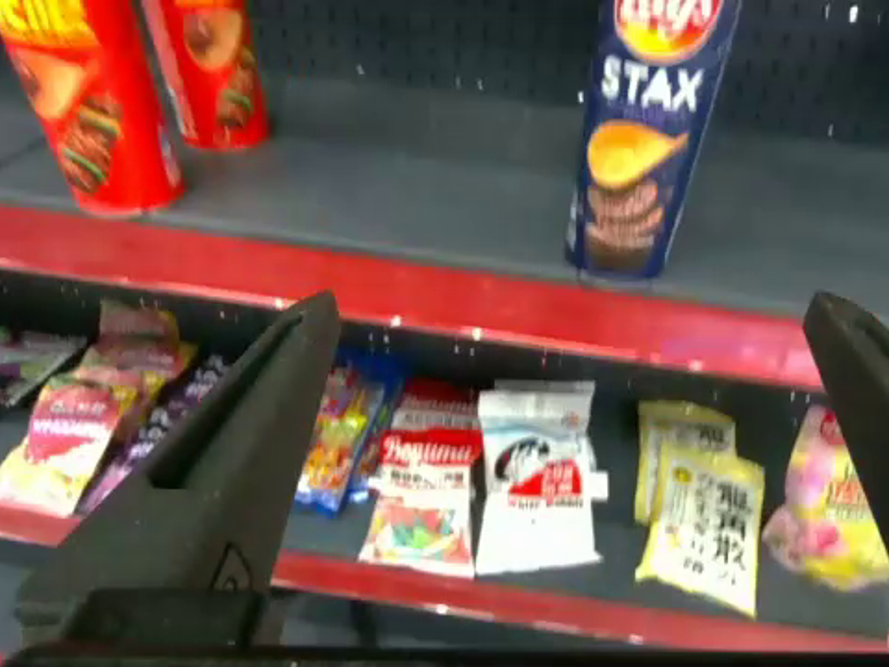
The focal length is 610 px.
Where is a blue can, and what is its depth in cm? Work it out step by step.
Pixel: (652, 128)
Opposite edges: (584, 123), (701, 144)
Size in pixels = √((701 − 584)² + (144 − 123)²) = 119 px
Real size ≈ 6.3 cm
Depth = focal length × real size / size in pixels = 610 × 6.3 / 119 = 32.3 cm
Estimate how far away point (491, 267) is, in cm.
37.8
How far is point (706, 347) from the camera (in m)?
0.380
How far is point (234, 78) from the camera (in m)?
0.449
